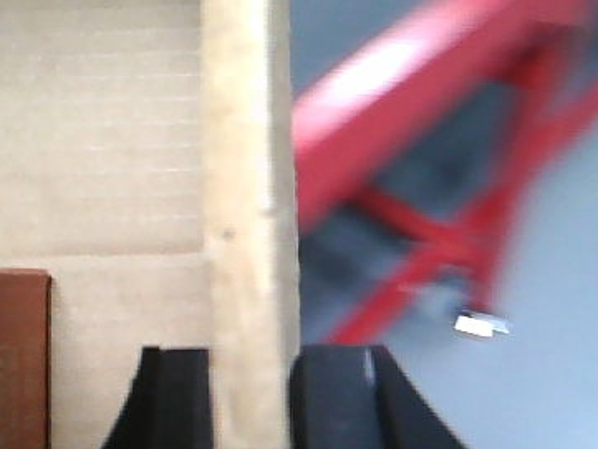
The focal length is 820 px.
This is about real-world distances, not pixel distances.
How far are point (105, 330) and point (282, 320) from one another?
17.3 centimetres

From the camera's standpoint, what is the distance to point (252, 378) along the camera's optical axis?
9.8 cm

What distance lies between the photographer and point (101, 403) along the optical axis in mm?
262

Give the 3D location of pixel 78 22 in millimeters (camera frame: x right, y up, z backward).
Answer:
(-75, 69, -274)

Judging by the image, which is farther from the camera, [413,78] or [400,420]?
[413,78]

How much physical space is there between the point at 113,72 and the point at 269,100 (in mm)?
180

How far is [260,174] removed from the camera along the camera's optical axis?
0.326ft

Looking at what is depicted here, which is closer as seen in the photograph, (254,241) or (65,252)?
(254,241)

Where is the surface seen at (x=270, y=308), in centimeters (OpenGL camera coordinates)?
(-0.3, -1.0, -9.8)

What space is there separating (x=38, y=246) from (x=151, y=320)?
44 millimetres

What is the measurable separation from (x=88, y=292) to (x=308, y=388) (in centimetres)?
18.0

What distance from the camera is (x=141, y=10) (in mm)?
275

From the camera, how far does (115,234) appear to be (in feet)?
0.873

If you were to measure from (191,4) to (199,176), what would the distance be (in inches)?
2.37

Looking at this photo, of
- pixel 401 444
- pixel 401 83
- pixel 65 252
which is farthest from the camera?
pixel 401 83

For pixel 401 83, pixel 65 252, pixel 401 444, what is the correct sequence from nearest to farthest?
1. pixel 401 444
2. pixel 65 252
3. pixel 401 83

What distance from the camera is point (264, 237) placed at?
0.321ft

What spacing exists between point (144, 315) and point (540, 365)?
2.765 feet

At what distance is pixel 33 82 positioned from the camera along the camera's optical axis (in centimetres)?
26.8

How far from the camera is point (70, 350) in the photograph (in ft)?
0.863

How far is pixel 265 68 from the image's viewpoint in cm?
10.3

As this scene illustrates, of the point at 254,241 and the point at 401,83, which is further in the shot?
the point at 401,83

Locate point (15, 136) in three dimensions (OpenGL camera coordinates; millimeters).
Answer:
(-94, 29, -268)
